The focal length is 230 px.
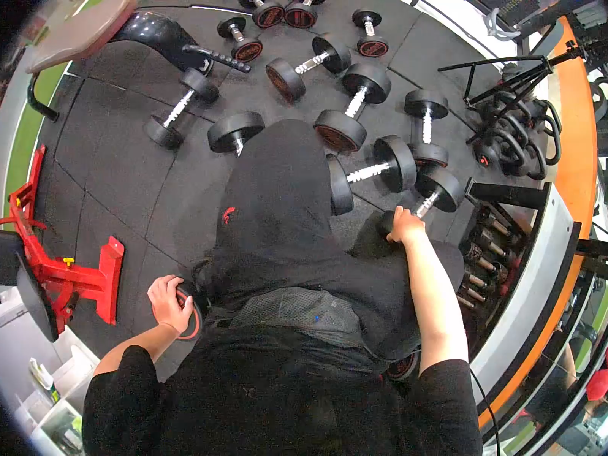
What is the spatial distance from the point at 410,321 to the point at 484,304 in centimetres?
64.7

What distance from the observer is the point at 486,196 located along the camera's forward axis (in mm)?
708

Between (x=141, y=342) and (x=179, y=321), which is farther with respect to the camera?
(x=179, y=321)

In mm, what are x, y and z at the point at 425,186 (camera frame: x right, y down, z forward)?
(410, -143, 704)

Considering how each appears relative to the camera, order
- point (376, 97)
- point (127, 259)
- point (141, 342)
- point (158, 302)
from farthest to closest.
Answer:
point (127, 259), point (376, 97), point (158, 302), point (141, 342)

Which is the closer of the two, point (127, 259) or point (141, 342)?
point (141, 342)

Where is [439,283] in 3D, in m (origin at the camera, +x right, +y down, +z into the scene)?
(0.236, 0.099, 0.352)

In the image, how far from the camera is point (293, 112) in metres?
0.73

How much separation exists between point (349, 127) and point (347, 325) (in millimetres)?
501

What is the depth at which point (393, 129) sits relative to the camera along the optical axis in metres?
0.72

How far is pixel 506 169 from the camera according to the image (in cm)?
66.1

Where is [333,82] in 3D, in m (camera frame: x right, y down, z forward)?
(0.099, -0.538, 0.740)

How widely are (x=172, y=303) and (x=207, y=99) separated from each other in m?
0.67

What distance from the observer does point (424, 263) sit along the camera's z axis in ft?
1.28

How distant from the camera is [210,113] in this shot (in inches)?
27.41

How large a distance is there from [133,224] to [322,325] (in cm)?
85.6

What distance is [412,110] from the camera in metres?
0.67

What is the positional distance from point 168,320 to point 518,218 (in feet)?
4.12

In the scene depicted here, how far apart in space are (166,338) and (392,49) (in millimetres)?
1204

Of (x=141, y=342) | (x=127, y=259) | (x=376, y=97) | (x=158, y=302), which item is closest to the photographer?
(x=141, y=342)

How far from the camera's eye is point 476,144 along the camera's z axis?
701 millimetres

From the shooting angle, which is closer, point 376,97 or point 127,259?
point 376,97

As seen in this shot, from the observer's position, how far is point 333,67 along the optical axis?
64.8 centimetres
